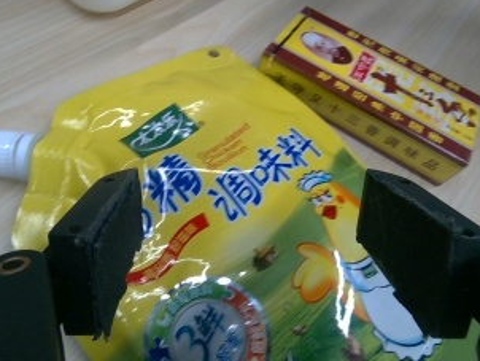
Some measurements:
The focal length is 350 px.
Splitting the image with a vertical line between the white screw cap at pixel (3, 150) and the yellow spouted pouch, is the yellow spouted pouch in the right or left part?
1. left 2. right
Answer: 2. right
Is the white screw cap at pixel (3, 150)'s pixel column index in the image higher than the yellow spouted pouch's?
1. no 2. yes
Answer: 1. no
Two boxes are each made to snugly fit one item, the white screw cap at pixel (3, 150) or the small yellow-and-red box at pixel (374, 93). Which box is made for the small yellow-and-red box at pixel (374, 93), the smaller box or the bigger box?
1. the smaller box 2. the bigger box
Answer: 2. the bigger box
